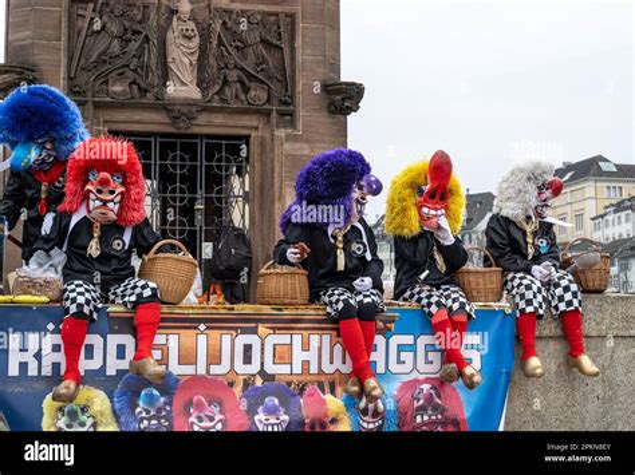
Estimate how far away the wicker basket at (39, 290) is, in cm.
689.5
